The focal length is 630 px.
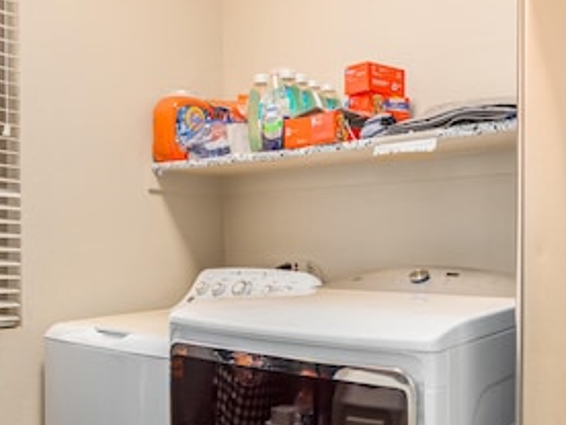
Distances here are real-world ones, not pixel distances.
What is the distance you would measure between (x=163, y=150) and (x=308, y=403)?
1307 mm

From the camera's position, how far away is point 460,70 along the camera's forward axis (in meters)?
1.99

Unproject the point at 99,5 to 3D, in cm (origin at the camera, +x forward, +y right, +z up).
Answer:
(230, -62, 71)

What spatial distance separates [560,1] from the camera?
3.54 ft

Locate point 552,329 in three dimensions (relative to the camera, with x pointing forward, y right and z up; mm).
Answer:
(1071, 479, -208)

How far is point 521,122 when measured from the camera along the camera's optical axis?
1.13m

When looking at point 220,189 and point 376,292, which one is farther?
point 220,189

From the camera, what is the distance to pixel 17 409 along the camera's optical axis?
2.06 meters

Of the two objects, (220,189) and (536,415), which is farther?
(220,189)

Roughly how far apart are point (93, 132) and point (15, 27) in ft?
1.27

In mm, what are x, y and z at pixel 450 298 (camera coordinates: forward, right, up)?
(1674, 457, -235)

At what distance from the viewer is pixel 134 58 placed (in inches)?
94.2

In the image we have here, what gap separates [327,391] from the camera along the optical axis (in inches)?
51.1

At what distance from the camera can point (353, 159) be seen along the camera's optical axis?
2061 millimetres

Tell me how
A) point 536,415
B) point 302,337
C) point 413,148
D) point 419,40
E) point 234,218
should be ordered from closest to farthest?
1. point 536,415
2. point 302,337
3. point 413,148
4. point 419,40
5. point 234,218

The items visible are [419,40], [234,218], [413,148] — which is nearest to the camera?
[413,148]

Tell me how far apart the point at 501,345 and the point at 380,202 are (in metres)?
0.94

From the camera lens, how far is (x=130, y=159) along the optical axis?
236 centimetres

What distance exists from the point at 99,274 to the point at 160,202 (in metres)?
0.37

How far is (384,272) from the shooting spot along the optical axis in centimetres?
207

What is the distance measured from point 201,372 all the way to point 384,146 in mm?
765

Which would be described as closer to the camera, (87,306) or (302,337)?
(302,337)

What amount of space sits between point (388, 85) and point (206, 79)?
3.03ft
